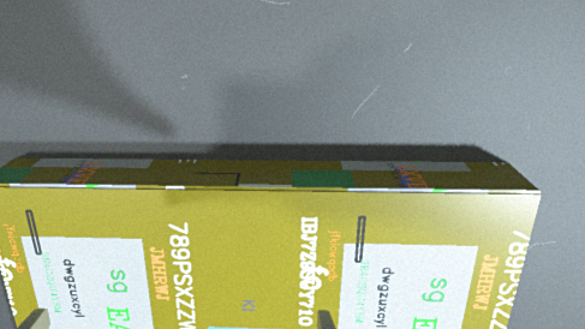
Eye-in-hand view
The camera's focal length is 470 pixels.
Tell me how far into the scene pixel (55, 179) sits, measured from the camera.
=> The camera sees pixel (55, 179) at a depth of 168 mm.
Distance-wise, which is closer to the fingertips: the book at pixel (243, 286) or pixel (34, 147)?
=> Looking at the book at pixel (243, 286) and pixel (34, 147), the one closer to the robot's fingers is the book at pixel (243, 286).
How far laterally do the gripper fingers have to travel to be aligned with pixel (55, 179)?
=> Compared with the fingertips, pixel (55, 179) sits off to the side by 54 mm to the left.
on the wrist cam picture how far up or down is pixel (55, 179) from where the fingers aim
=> To line the gripper up with pixel (55, 179) in its own frame, it must move 13 mm up.
